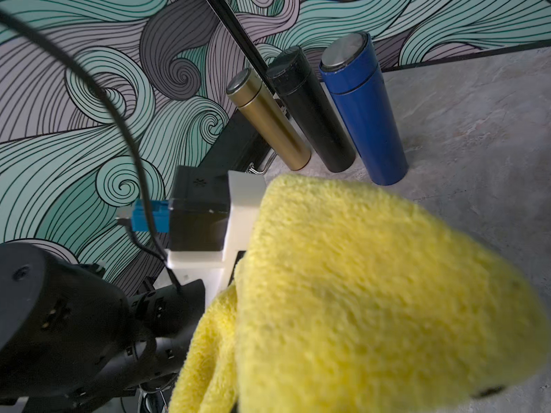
What's the z-distance of the cloth @ [363, 286] from the camera? A rough figure will do. Reply in plain English.
By my estimate, the cloth @ [363, 286] is 49 millimeters from the camera.
What's the z-distance of the point at [176, 105] from the camera? A rough figure will do. Reply in plain English.
By my estimate, the point at [176, 105] is 689 millimeters from the camera.
What's the z-distance of the point at [199, 202] from the camera? A rough figure will do. Reply in plain English.
By my estimate, the point at [199, 202] is 102 millimeters from the camera.
